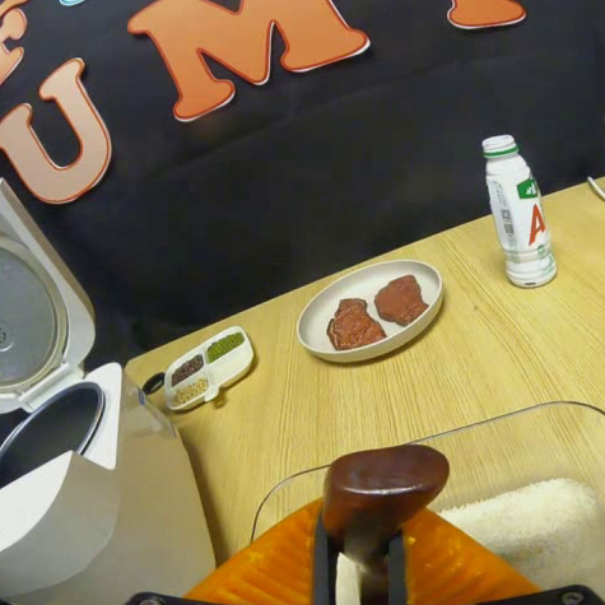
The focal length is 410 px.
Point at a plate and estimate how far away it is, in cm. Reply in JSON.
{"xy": [354, 285], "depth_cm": 62.0}
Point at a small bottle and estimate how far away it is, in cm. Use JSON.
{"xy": [512, 187], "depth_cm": 38.6}
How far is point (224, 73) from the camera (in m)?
0.535
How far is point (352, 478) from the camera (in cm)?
9.3
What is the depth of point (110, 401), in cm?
31.7
